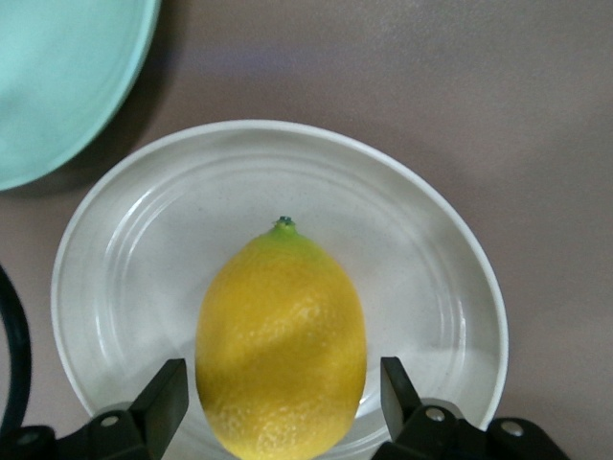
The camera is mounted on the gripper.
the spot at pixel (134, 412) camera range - 4.5 in
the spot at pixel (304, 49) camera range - 5.8 in
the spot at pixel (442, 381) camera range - 7.1 in
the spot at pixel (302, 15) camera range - 5.7 in
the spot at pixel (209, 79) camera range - 6.2 in
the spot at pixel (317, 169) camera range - 6.3 in
